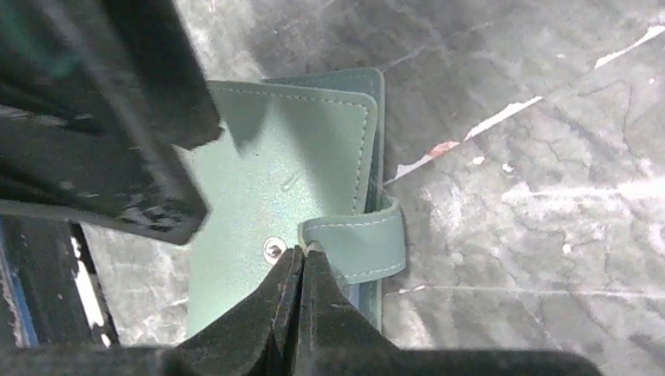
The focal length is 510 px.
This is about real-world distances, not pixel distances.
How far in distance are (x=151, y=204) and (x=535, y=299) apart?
11.2cm

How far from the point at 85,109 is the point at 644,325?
0.487 ft

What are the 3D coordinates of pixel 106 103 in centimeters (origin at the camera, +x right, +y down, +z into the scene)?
(-4.4, -1.7, 9.9)

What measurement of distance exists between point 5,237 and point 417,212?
253 millimetres

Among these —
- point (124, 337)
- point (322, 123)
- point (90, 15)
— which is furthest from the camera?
point (124, 337)

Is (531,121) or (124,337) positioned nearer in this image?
(531,121)

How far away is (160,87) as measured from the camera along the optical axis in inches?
5.81

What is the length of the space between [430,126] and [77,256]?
0.655 feet

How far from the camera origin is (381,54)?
17.5 centimetres

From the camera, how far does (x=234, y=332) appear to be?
0.279 ft

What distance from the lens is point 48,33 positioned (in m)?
0.088

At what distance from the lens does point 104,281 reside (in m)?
0.254

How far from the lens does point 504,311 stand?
0.515 ft

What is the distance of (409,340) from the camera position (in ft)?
0.565

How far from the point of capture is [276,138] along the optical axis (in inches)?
6.69

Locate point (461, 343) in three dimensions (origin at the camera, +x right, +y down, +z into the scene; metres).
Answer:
(0.041, 0.050, 0.164)

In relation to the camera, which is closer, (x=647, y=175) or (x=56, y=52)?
(x=56, y=52)
